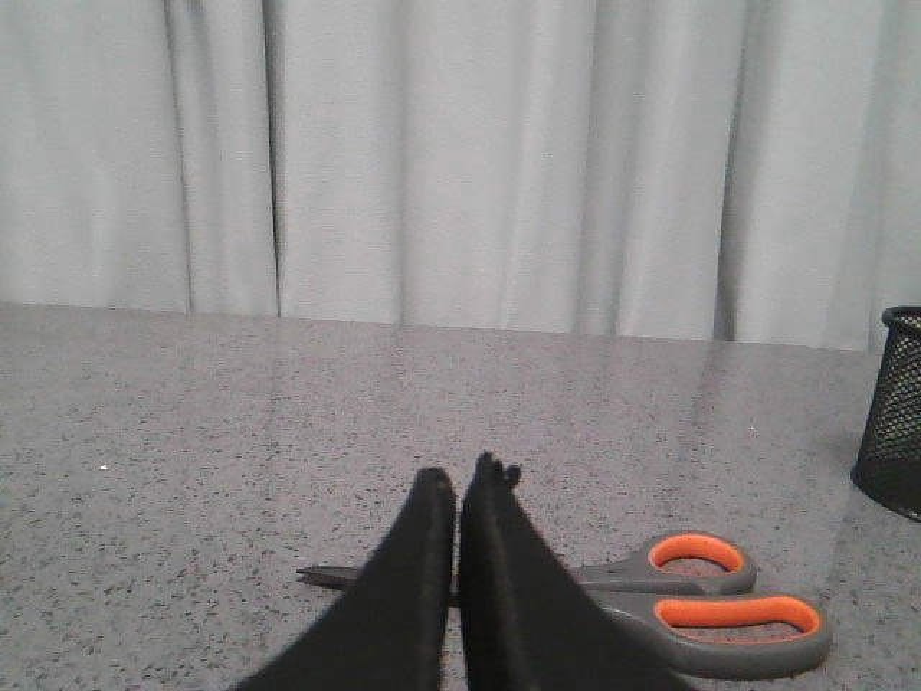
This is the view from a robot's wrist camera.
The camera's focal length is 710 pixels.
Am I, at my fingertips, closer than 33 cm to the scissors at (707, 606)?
yes
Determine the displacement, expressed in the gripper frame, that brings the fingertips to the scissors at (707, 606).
right by 9.6 cm, down by 12.9 cm, forward by 12.0 cm
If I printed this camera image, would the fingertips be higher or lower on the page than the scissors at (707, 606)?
higher
